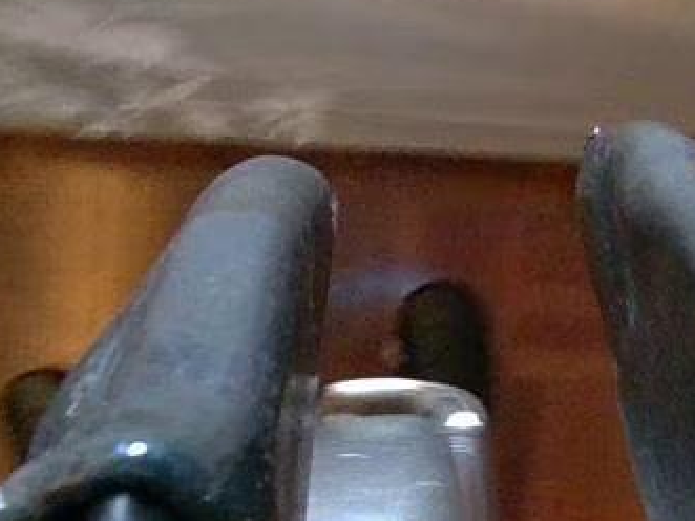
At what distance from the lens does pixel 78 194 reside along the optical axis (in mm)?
690

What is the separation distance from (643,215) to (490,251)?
588 mm

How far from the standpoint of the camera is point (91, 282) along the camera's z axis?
696 mm

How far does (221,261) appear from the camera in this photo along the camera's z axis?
0.226 feet

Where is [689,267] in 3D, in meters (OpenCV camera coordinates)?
(0.028, 0.001, 0.065)

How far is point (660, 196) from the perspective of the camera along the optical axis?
0.239ft

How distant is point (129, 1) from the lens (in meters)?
0.30

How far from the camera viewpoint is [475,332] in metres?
0.64

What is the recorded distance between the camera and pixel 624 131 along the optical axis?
0.281ft

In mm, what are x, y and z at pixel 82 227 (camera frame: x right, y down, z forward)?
(-209, -25, 692)

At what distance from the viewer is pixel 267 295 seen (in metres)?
0.07

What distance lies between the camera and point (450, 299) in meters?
0.65

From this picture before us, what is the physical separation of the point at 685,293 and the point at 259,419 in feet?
0.12

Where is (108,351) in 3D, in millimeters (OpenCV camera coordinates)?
(-18, 7, 65)

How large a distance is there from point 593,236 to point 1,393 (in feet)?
2.31
